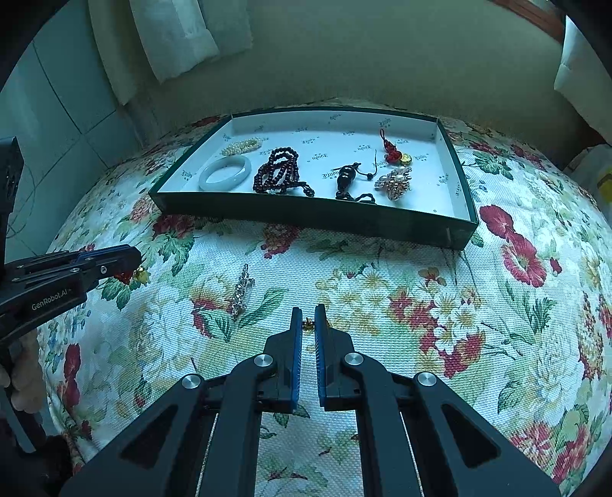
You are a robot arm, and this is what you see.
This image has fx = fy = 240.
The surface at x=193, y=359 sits 5.6 inches from the camera.
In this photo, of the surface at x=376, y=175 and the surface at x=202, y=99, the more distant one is the surface at x=202, y=99.
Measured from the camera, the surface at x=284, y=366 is 2.9 inches away.
